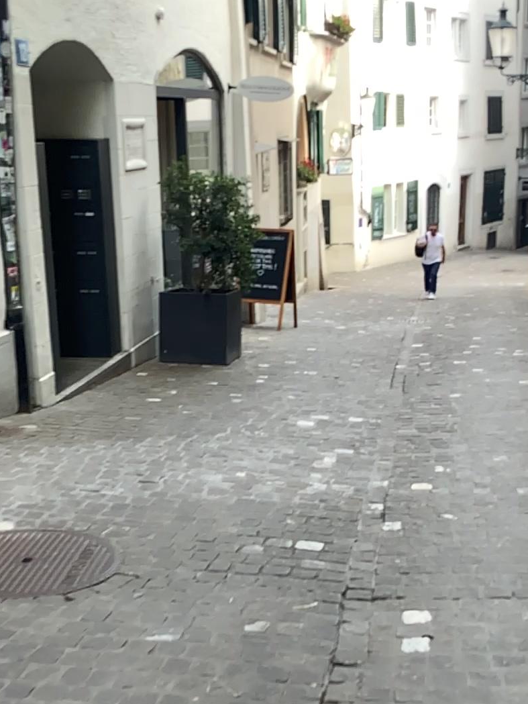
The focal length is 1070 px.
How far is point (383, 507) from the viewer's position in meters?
4.73

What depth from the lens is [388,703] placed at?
2972 mm

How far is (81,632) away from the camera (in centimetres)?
345

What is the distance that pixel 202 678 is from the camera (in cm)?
313

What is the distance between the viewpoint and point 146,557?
4150 millimetres
